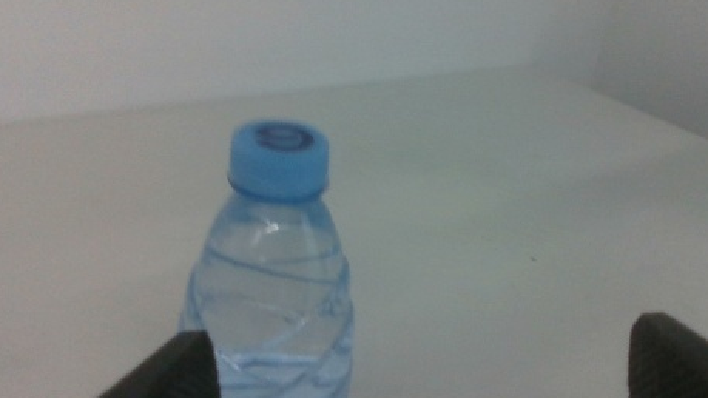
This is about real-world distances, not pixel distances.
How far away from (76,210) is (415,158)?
0.290 metres

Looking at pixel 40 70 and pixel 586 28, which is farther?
pixel 586 28

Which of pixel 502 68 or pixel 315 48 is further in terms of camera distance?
pixel 502 68

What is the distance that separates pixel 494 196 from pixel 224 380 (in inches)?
14.62

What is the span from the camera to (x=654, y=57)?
3.023ft

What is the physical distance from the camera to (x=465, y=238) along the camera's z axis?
0.523 metres

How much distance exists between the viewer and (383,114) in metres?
0.748

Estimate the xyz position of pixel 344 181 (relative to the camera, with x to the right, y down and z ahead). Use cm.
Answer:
(-0.8, -1.5, 59.9)

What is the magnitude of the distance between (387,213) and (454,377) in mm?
190

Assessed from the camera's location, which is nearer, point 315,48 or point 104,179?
point 104,179

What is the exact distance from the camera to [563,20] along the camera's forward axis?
92.2 cm

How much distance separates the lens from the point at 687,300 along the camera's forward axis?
47.1 centimetres

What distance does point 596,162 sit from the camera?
0.666 m

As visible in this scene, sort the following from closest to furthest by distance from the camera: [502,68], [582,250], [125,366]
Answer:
1. [125,366]
2. [582,250]
3. [502,68]

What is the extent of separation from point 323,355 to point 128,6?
0.453 metres

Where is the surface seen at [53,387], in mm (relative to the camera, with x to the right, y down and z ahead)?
(-148, 93, 360)

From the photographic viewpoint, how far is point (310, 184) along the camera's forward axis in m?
0.242

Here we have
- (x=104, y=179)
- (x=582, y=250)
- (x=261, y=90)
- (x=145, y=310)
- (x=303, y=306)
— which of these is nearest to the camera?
(x=303, y=306)

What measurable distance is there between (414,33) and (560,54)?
0.263 meters

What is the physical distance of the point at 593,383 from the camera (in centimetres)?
39.0

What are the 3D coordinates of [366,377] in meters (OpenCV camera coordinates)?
(0.007, 0.097, 0.383)

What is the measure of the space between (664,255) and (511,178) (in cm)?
15.3

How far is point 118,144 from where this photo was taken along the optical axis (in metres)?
0.634
